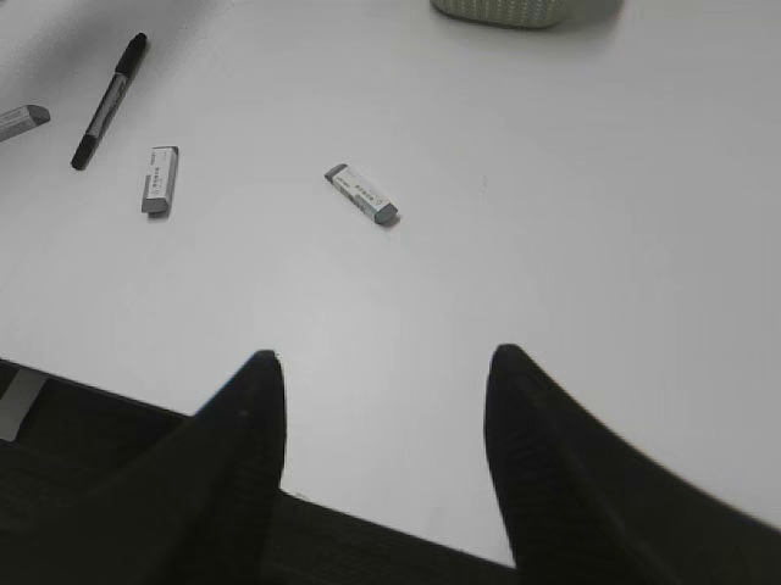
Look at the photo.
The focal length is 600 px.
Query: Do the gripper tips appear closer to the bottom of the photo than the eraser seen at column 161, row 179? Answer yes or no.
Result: Yes.
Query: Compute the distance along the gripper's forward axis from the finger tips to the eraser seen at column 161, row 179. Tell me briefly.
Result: It's 12.3 inches.
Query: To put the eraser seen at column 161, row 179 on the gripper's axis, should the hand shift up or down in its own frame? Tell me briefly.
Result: Move down.
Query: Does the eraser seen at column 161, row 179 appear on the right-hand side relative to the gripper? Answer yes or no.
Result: no
